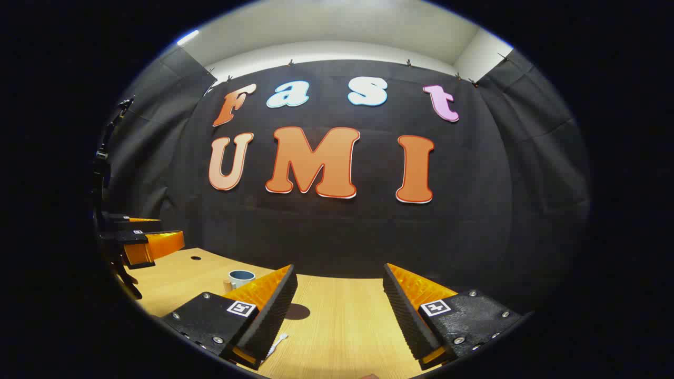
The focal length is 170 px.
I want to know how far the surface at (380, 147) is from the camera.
approx. 56.5cm
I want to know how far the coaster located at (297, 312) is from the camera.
approx. 32.8cm
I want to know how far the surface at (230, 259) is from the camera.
approx. 59.8cm
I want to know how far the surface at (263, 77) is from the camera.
approx. 68.9cm
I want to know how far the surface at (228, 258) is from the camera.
approx. 60.1cm
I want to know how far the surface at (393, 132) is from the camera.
approx. 56.8cm
